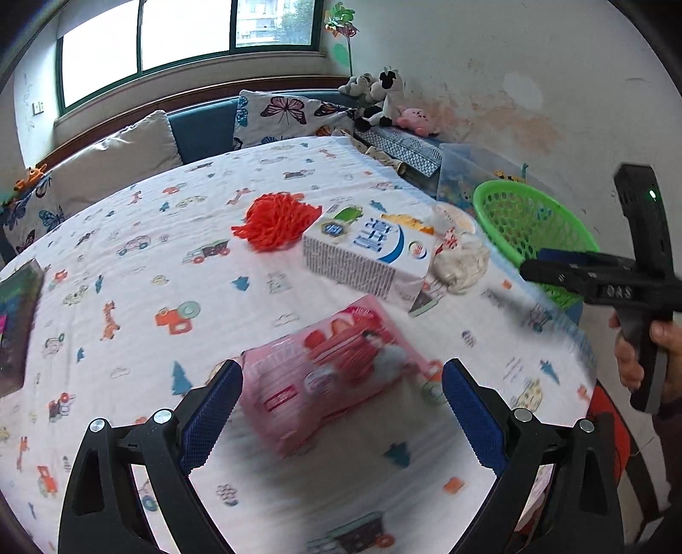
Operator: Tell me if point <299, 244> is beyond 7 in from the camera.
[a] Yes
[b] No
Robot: a
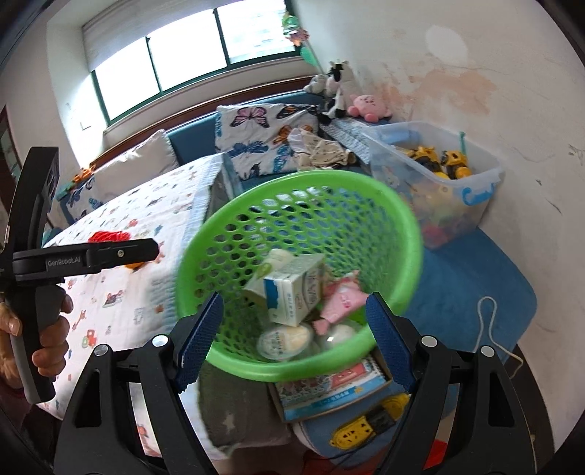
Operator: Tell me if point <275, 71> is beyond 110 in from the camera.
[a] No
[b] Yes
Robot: a
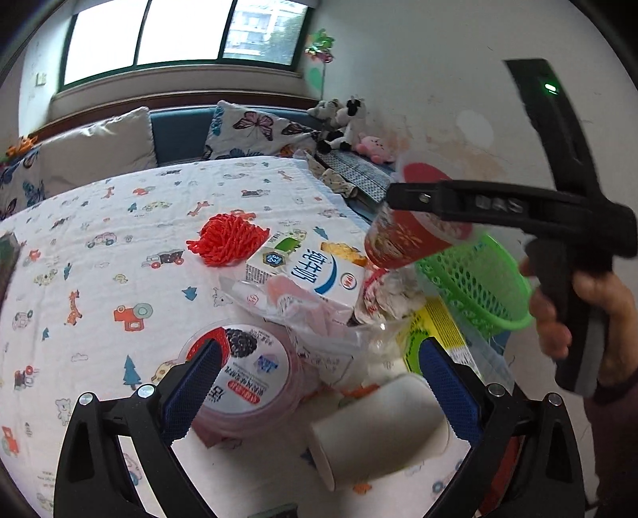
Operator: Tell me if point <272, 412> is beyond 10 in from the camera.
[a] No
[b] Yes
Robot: a
